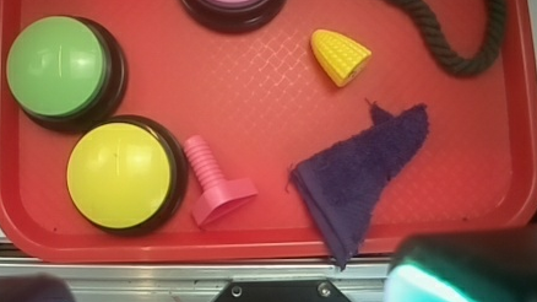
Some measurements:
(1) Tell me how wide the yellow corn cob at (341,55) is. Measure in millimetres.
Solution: about 27 millimetres
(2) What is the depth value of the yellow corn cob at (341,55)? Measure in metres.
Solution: about 0.272 metres
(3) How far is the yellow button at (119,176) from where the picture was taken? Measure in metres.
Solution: about 0.268 metres
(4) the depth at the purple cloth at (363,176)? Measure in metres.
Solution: about 0.281 metres
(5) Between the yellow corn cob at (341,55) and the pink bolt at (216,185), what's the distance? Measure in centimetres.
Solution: about 12.1 centimetres
